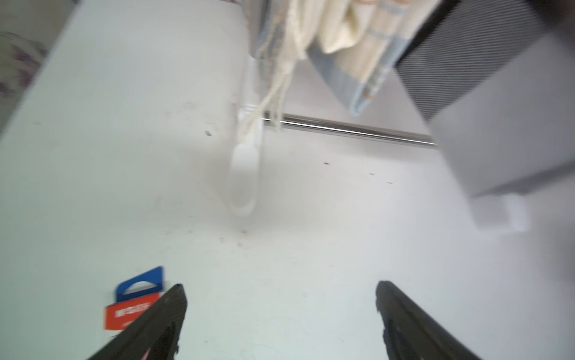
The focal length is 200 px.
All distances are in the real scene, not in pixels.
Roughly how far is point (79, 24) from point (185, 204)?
32.6 centimetres

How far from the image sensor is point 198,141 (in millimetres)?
275

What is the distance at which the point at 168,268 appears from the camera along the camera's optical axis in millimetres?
220

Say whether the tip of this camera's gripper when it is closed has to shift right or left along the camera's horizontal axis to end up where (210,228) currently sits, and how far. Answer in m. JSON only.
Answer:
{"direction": "left", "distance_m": 0.088}

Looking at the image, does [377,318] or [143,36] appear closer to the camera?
[377,318]

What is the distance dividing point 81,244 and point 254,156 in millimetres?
203

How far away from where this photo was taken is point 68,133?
0.824 ft

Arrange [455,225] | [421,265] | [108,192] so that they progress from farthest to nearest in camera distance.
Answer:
[455,225], [421,265], [108,192]

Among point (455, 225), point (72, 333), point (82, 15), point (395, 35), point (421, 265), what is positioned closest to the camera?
point (395, 35)

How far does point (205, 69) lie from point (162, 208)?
0.692ft

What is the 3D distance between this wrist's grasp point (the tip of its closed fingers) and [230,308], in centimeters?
15.3

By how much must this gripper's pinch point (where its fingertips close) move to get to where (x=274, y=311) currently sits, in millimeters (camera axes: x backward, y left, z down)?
(-122, 10, 84)

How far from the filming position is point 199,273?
22.2cm

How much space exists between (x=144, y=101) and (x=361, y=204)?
334 millimetres

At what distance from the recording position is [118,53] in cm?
30.3

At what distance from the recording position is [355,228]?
0.873ft

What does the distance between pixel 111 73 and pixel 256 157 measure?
0.25m

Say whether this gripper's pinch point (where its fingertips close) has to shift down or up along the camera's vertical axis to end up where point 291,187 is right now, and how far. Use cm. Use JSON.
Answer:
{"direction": "up", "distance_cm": 3.8}

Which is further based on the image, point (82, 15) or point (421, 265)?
point (82, 15)

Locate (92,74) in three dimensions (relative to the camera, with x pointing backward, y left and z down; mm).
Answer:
(-284, 271, -136)

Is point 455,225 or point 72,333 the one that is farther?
point 455,225

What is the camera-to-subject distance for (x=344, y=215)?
27.1cm

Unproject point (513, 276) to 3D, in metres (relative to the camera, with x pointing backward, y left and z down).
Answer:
(-0.279, -0.319, 0.128)

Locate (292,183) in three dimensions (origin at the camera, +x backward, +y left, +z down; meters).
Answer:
(-0.276, -0.011, 0.008)

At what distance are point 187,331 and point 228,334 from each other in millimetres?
40

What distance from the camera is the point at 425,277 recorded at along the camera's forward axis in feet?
0.83

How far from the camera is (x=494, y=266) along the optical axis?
0.28 m
